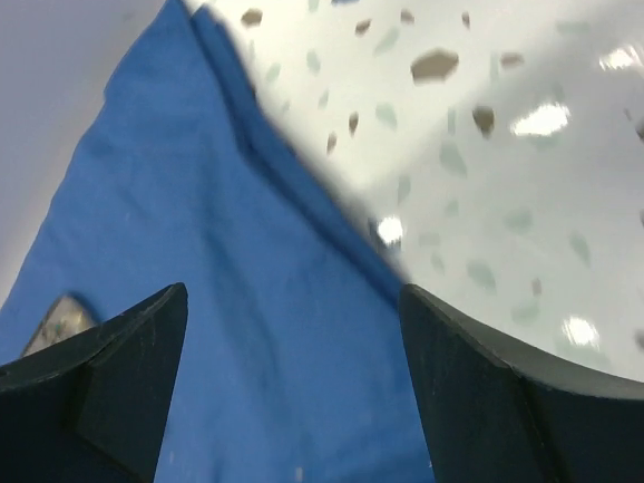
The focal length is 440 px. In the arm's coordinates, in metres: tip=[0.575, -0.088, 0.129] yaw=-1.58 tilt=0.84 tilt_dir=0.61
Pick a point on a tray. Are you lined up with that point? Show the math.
Tray: at (59, 319)
Where the gripper would land if it went straight down: (397, 240)
Offset right in the picture ~ -0.344 m
Offset up in the picture ~ -0.122 m
Picture right, in the arm's axes = (cos(yaw), sin(yaw)) = (cos(-1.58), sin(-1.58)) = (-0.009, -1.000)
Picture up, in the arm's axes = (-sin(yaw), cos(yaw)) = (1.000, -0.009)
Move = offset right * picture right + offset up * picture up = -0.344 * (-0.009, -1.000) + (-0.122) * (1.000, -0.009) = (-0.119, 0.345) m
Target = tip + move = (0.575, -0.088) + (-0.119, 0.345) = (0.456, 0.257) m
Length of the move = sqrt((-0.119)**2 + 0.345**2) = 0.365 m
Lined up (within 0.02 m)? 0.365 >= 0.02, so no
